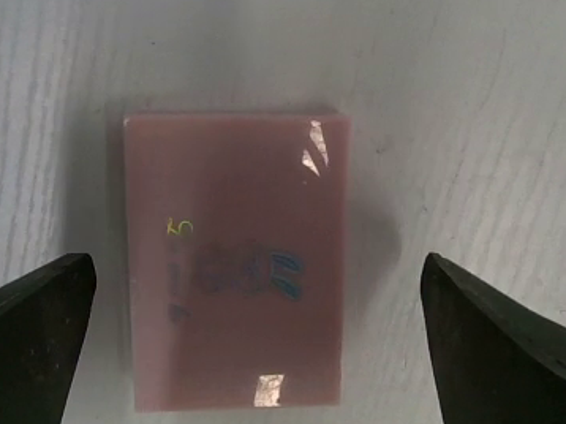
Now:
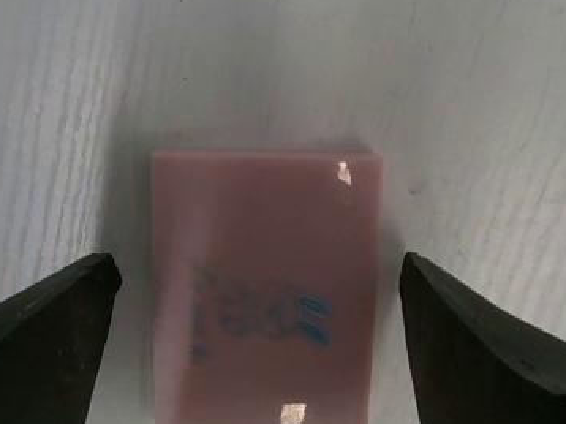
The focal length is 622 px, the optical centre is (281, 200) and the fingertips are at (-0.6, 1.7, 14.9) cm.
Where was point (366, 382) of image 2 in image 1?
[338, 335]
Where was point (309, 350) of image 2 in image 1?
[282, 305]
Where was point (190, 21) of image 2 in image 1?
out of view
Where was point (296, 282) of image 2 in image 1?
[268, 240]
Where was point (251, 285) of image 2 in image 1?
[225, 244]
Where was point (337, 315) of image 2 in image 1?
[309, 270]
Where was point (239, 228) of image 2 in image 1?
[212, 188]
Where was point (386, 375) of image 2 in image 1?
[357, 329]
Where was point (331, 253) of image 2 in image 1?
[302, 211]
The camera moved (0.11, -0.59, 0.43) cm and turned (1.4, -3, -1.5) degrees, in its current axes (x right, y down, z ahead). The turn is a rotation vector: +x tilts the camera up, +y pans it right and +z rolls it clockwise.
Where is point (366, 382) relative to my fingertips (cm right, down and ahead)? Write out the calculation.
Match in image 1: (338, 335)
Lens distortion: small
With the camera's turn undone = (338, 335) rotated by (-1.4, 3, 1.5) degrees = (368, 354)
Parallax in y = 354 - 382 = -28 px
Pixels from centre = 354 - 200 = 154 px
Depth = (focal length × move down - pixels from centre × move ahead) / parallax = (622 × (-0.59) - 154 × 0.43) / (-28) = (-366.98 - 66.22) / (-28) = -433.2 / (-28) = 15.5 cm
Right of the camera = (x - centre x) × depth / focal length = (366 - 281) × 15.5 / 622 = 2.1 cm
Down from the camera = (y - centre y) × depth / focal length = (382 - 200) × 15.5 / 622 = 4.5 cm
Offset = (right, down, depth) - fingertips = (2.1, 4.5, 15.5) - (-0.6, 1.7, 14.9) = (2.7, 2.8, 0.6) cm
Is that point where the fingertips would close? no
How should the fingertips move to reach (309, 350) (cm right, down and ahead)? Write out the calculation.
Match in image 1: (282, 305)
Lens distortion: small
With the camera's turn undone = (282, 305) rotated by (-1.4, 3, 1.5) degrees = (312, 321)
Parallax in y = 321 - 350 = -29 px
Pixels from centre = 321 - 200 = 121 px
Depth = (focal length × move down - pixels from centre × move ahead) / parallax = (622 × (-0.59) - 121 × 0.43) / (-29) = (-366.98 - 52.03) / (-29) = -419.01 / (-29) = 14.4 cm
Right of the camera = (x - centre x) × depth / focal length = (309 - 281) × 14.4 / 622 = 0.6 cm
Down from the camera = (y - centre y) × depth / focal length = (350 - 200) × 14.4 / 622 = 3.5 cm
Offset = (right, down, depth) - fingertips = (0.6, 3.5, 14.4) - (-0.6, 1.7, 14.9) = (1.2, 1.8, -0.5) cm
Is that point where the fingertips would close? yes
